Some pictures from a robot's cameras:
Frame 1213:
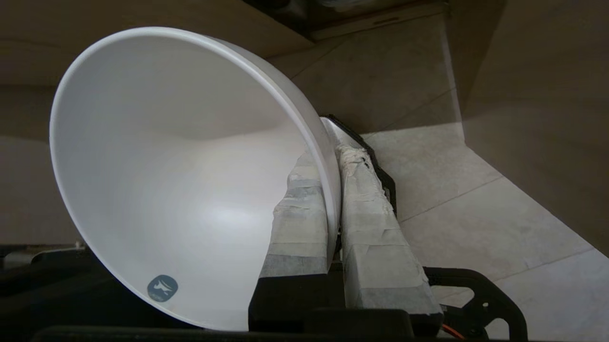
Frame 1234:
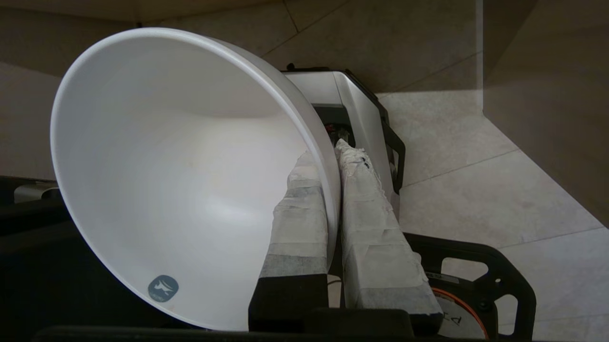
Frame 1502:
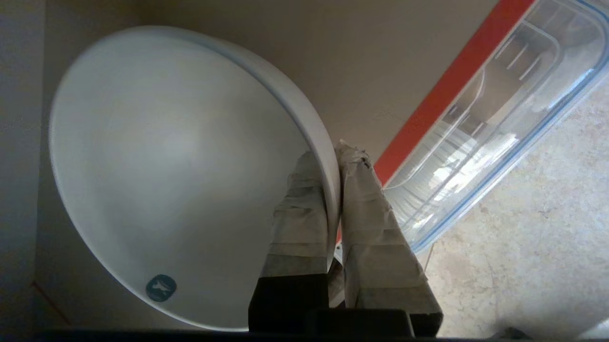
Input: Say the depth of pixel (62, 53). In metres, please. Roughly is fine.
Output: 0.21m.
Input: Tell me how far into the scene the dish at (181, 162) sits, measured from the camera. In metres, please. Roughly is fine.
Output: Roughly 0.15m.
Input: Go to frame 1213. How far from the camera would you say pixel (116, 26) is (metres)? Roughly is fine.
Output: The depth is 0.49m.
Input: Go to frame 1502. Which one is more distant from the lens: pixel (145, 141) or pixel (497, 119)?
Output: pixel (497, 119)
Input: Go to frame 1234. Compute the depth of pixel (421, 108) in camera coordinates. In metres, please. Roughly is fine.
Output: Close to 1.01m.
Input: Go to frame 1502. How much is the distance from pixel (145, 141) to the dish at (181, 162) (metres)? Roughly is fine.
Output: Just about 0.02m.
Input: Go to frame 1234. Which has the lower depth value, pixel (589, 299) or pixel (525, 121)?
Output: Pixel (525, 121) is the nearer one.
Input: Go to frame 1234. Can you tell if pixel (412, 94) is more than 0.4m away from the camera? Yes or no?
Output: Yes
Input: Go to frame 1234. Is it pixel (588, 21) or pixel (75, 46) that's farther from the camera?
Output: It would be pixel (75, 46).
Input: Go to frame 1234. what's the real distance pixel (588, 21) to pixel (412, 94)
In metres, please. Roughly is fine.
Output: That's roughly 0.69m.
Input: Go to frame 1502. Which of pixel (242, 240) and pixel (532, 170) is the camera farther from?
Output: Pixel (532, 170) is further.
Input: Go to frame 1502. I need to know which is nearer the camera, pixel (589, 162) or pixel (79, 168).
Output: Pixel (79, 168).
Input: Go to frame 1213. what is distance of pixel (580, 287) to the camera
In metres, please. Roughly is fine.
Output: 1.00m or so.
